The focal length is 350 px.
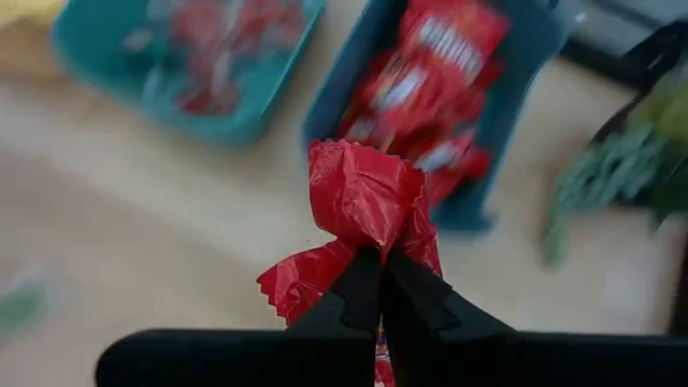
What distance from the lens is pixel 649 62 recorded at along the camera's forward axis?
332 mm

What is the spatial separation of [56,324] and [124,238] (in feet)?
0.252

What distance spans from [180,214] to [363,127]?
6.55 inches

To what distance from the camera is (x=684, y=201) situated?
0.237m

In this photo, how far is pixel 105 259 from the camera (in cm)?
27.3

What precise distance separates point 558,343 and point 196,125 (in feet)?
0.819

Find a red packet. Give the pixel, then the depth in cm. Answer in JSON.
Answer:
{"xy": [360, 210], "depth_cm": 10.2}

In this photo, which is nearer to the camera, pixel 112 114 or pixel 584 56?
pixel 112 114

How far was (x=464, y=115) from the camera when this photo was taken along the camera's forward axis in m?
0.291

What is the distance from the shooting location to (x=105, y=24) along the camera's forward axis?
25.3 cm

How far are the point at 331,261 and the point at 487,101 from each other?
252 mm

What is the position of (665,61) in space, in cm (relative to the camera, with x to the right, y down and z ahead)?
(30.0, -12.5, 32.2)

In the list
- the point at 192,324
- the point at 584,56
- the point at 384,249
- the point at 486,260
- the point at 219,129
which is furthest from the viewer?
the point at 584,56

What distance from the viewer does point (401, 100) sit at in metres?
0.268

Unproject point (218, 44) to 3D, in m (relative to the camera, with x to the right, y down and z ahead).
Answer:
(-0.100, -0.121, 0.276)

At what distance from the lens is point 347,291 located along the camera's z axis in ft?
0.237

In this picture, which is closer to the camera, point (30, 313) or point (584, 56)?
point (30, 313)

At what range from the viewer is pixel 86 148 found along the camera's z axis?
0.289m
